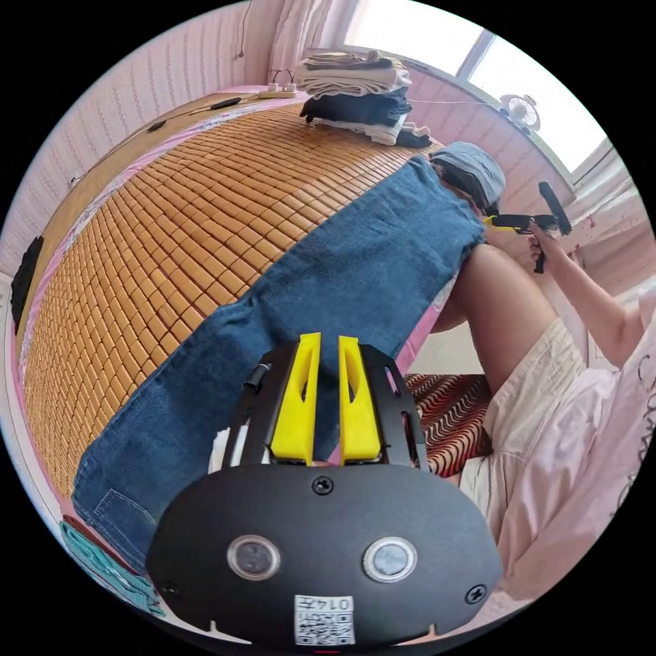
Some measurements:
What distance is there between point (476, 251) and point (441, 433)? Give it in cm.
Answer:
46.7
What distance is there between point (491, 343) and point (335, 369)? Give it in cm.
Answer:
36.6
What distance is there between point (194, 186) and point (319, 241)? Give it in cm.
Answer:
38.2
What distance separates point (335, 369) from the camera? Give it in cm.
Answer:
26.9
